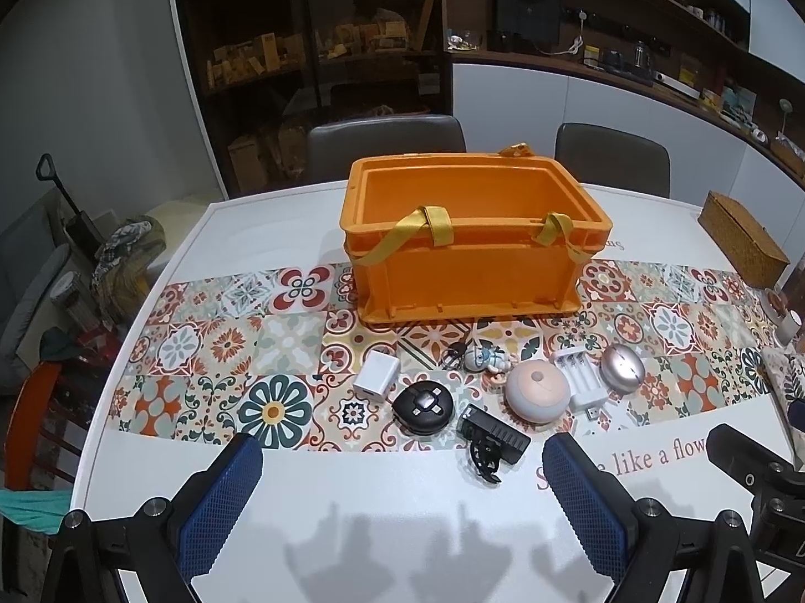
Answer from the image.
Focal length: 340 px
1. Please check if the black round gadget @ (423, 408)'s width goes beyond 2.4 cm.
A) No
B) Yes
B)
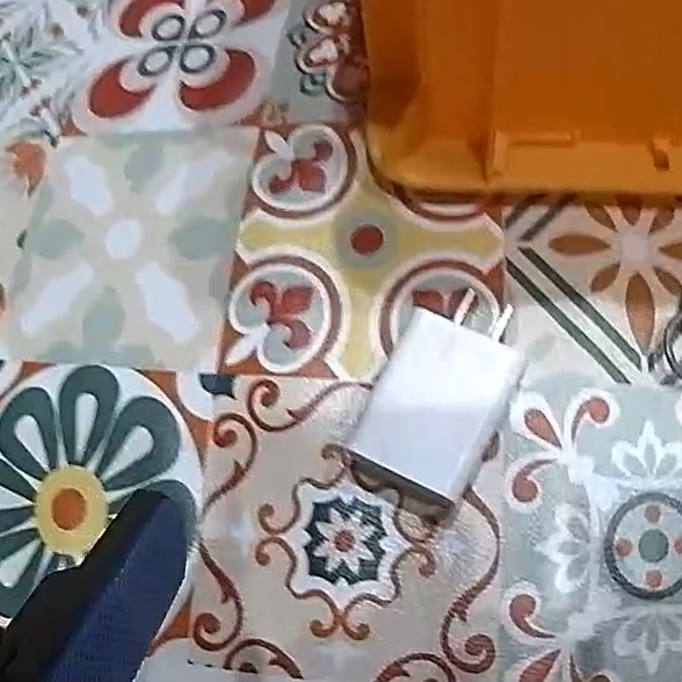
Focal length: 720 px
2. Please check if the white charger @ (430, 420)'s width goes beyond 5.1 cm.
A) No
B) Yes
A)
